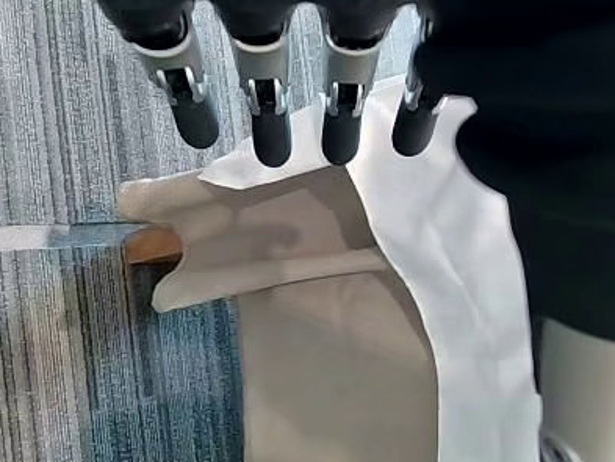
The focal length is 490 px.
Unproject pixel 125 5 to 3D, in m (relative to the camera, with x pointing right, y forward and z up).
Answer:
(-0.028, 0.082, 0.035)

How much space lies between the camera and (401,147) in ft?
0.52

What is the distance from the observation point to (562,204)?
0.06 metres

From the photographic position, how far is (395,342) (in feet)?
0.95

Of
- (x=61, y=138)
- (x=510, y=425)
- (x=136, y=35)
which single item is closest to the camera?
(x=136, y=35)

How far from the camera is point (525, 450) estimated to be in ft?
0.70

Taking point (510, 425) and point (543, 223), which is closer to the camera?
point (543, 223)

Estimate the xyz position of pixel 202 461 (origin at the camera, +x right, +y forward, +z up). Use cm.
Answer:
(-12.0, 56.0, -26.6)

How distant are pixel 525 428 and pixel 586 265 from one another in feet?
0.60

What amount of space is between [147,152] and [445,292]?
440 mm

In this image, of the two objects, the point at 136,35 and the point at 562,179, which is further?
the point at 136,35

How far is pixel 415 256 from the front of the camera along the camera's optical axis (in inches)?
10.05

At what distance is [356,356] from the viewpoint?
0.31 m

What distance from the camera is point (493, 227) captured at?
0.22 meters

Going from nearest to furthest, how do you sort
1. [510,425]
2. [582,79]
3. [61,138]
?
1. [582,79]
2. [510,425]
3. [61,138]

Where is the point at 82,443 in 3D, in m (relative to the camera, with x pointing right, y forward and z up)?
(-0.227, 0.501, -0.216)

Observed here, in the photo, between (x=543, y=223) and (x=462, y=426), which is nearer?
(x=543, y=223)

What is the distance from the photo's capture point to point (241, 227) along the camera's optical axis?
14.90 inches

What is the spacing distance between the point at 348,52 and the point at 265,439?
308 mm

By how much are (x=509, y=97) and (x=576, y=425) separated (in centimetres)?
5.5

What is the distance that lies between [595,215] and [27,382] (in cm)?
54.7

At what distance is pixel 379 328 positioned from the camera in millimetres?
298

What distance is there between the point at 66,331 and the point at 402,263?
15.64 inches
